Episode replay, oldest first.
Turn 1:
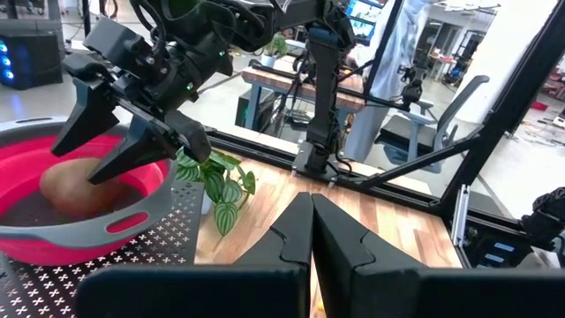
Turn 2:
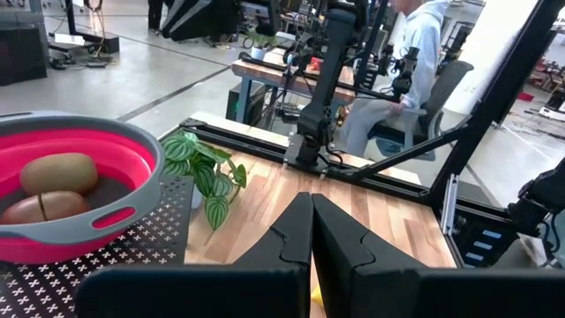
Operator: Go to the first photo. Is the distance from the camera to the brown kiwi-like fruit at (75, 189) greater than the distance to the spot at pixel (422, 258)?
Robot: no
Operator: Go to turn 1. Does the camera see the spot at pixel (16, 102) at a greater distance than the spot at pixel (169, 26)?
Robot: yes
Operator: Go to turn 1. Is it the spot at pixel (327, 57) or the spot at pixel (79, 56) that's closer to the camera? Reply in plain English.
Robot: Out of the spot at pixel (327, 57) and the spot at pixel (79, 56), closest to the camera is the spot at pixel (79, 56).
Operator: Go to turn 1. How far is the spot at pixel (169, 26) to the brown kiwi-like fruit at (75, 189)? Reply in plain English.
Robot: The actual distance between the spot at pixel (169, 26) and the brown kiwi-like fruit at (75, 189) is close to 20.7 cm.
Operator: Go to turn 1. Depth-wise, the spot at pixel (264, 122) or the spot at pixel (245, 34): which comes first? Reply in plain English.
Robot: Comparing the spot at pixel (264, 122) and the spot at pixel (245, 34), the smaller distance from the camera belongs to the spot at pixel (245, 34).
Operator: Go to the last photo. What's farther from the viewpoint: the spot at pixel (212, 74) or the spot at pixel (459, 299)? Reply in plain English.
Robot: Between the spot at pixel (212, 74) and the spot at pixel (459, 299), the object deeper in the scene is the spot at pixel (212, 74).
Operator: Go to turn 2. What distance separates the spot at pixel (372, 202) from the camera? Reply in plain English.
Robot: The spot at pixel (372, 202) is at a depth of 73.7 cm.
